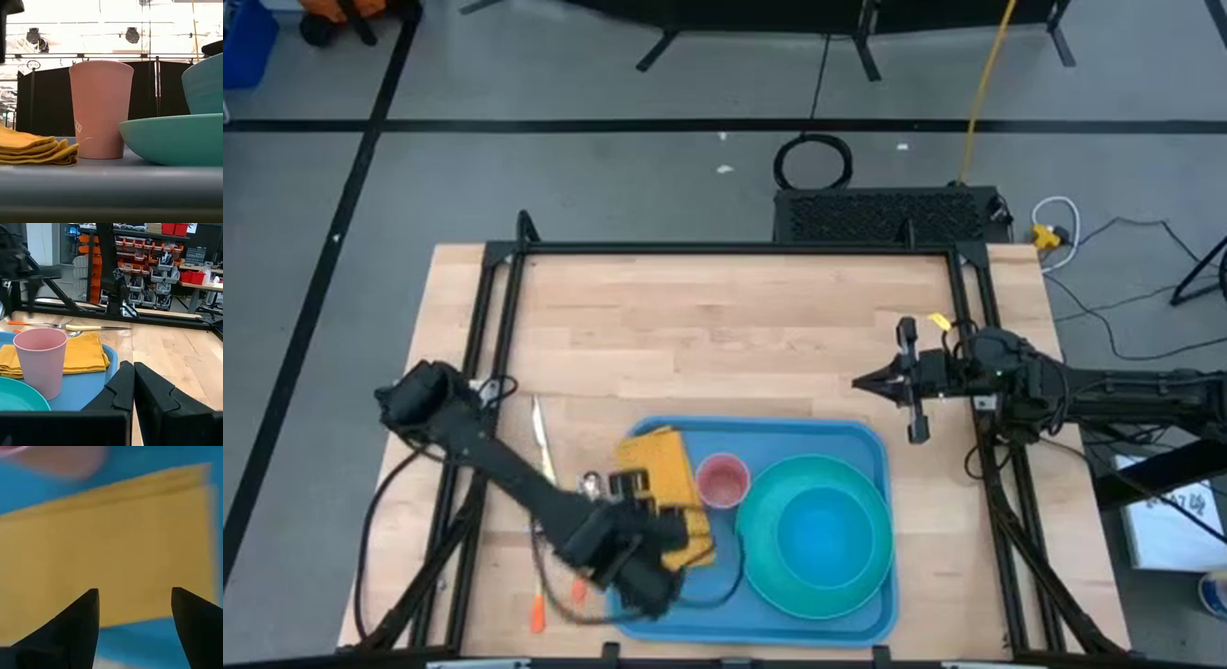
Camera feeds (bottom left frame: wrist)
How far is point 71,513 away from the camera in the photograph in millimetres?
210

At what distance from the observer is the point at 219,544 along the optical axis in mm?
191

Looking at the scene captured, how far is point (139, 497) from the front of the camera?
0.20 metres

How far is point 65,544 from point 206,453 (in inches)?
5.73

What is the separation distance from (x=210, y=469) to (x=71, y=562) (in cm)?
14.6

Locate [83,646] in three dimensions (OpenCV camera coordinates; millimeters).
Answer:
(-9, 29, 73)

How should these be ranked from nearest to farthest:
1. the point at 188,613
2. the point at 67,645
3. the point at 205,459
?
the point at 67,645
the point at 188,613
the point at 205,459

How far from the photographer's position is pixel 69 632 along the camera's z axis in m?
0.07

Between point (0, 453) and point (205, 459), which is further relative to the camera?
point (205, 459)

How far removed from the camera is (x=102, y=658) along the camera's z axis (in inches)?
8.73

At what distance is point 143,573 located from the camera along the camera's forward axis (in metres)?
0.20

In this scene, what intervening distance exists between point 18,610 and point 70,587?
56mm

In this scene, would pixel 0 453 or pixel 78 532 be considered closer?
pixel 0 453

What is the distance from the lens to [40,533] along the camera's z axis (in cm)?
21.5

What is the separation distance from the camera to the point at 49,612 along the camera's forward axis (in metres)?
0.21

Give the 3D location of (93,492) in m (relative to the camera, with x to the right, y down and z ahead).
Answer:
(-0.016, -0.059, 0.205)

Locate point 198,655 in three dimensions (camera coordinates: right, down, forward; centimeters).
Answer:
(3.1, 3.5, 8.0)

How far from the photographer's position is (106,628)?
0.697 ft

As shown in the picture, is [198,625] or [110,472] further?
[110,472]

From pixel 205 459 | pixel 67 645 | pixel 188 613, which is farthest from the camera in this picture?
pixel 205 459

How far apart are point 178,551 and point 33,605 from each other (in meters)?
0.14

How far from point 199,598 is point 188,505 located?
118 mm

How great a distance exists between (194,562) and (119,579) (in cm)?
6.8
